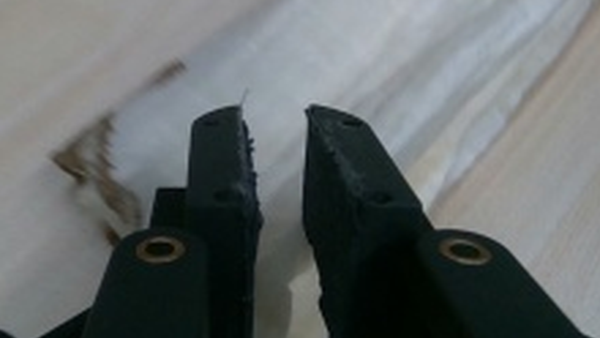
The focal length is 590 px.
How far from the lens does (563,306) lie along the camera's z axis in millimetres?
153

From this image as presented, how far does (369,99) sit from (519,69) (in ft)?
0.153

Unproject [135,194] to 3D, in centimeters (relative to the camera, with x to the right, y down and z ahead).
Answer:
(-4.2, 0.7, 14.7)

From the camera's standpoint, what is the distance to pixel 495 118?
0.171 meters

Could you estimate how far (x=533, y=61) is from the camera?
0.595ft

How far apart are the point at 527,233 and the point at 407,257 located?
3.57 inches

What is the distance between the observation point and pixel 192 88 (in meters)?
0.161

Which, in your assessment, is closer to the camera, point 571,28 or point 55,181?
point 55,181

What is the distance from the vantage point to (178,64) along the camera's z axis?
0.164 meters

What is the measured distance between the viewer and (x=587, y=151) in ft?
0.564

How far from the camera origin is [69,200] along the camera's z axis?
144 mm

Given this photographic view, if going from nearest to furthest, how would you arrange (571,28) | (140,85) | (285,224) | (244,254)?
1. (244,254)
2. (285,224)
3. (140,85)
4. (571,28)

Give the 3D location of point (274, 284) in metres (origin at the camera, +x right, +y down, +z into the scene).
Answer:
(-0.006, 0.024, 0.127)

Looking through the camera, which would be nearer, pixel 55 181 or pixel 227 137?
pixel 227 137

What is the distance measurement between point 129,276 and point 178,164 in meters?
0.085

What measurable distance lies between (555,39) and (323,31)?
2.77 inches

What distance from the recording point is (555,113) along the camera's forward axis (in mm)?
175

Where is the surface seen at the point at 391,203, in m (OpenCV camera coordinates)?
(0.011, 0.004, 0.079)

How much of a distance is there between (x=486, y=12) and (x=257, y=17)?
2.78 inches

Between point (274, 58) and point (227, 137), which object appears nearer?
point (227, 137)

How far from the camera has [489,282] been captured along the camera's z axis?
0.071 metres

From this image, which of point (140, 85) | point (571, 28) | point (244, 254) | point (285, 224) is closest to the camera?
point (244, 254)
